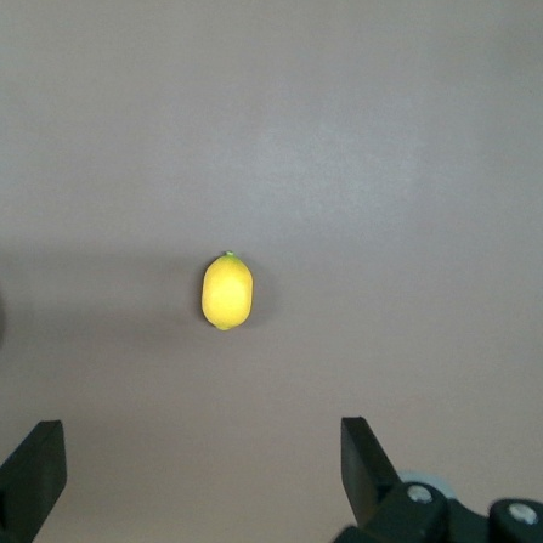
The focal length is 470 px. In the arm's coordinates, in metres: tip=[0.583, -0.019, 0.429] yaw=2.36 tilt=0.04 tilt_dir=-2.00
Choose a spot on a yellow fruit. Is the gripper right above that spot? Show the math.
Yellow fruit: pixel (227, 284)
Going straight down, the gripper lands at: (226, 278)
Gap right in the picture ≈ 0.001 m
Gap up in the picture ≈ -0.007 m
Picture right, in the arm's axes = (cos(yaw), sin(yaw)) = (cos(2.36), sin(2.36)) = (-0.710, 0.704)
Picture up, in the arm's axes = (-sin(yaw), cos(yaw)) = (-0.704, -0.710)
Move = gap right · picture right + gap up · picture up = 0.001 · (-0.710, 0.704) + (-0.007) · (-0.704, -0.710) = (0.004, 0.006) m
Target = tip + move = (0.583, -0.019) + (0.004, 0.006) = (0.587, -0.013) m
Length of the move = √(0.004² + 0.006²) = 0.007 m
Lined up (within 0.02 m)? 0.007 < 0.02, so yes
